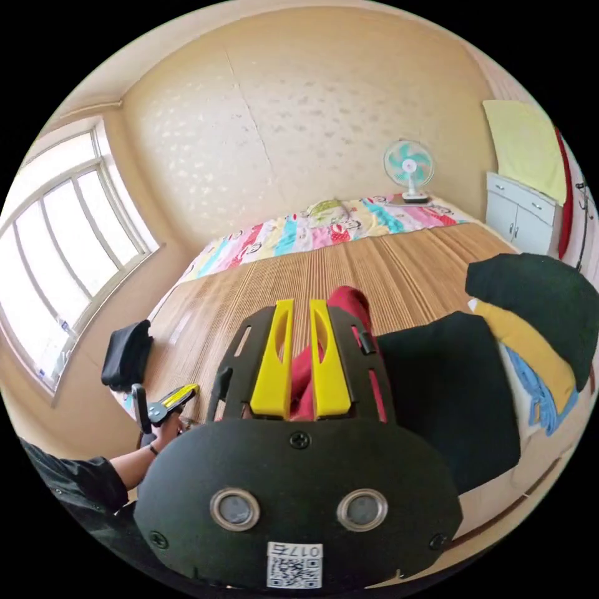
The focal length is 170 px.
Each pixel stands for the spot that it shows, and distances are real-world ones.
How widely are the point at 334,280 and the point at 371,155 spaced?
4.587ft

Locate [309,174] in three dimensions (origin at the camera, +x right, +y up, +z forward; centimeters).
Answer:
(10.2, 118.5, 133.0)

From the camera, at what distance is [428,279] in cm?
54.5

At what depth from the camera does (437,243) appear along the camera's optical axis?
66.6 cm

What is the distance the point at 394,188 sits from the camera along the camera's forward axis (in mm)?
1312

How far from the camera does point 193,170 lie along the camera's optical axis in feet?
4.159

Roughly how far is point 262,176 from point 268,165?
4.59 inches

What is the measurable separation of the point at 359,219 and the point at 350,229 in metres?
0.180

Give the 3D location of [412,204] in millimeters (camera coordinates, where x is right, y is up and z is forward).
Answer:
(897, 790, 1070)

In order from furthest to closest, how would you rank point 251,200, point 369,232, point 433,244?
point 251,200 > point 369,232 > point 433,244

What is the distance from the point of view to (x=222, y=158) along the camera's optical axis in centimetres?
121.6

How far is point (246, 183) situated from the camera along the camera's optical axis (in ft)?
4.637

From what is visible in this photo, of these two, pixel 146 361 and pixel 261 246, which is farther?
pixel 261 246

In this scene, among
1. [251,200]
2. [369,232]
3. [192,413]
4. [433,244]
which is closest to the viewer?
[192,413]

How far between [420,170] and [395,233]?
27.93 inches

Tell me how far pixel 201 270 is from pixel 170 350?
80.1cm

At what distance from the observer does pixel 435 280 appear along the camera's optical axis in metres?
0.530

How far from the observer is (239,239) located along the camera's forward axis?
153.4cm

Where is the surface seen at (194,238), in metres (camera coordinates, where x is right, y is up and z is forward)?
(-1.282, 0.815, 1.827)

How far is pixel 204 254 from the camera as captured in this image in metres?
1.572

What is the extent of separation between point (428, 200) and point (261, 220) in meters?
1.592

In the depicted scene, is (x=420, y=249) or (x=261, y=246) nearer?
(x=420, y=249)

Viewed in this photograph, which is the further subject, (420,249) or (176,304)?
(176,304)
